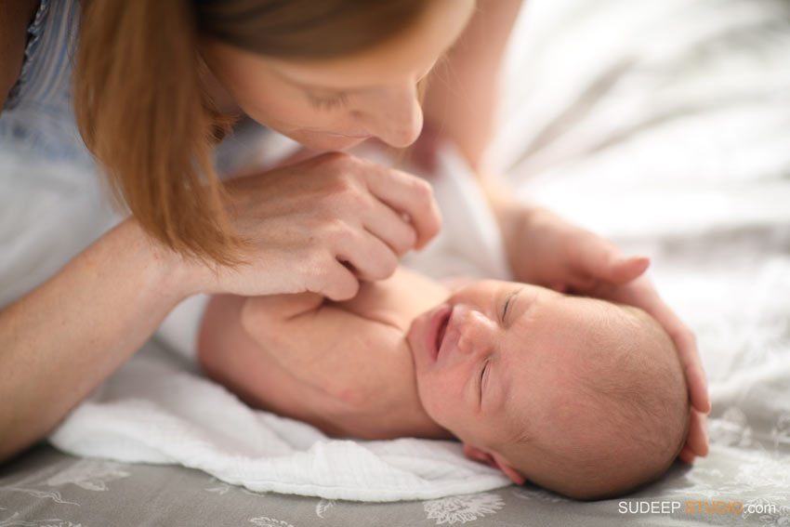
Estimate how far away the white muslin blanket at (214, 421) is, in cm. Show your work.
Endpoints: (57, 448), (474, 182)
Real size: about 22.2 cm
Size in the image = sqrt((474 - 57)^2 + (448 - 182)^2) = 495 px
Focal length: about 1390 px
Depth = focal length * real size / size in the image = 1390 * 22.2 / 495 = 62.3 cm
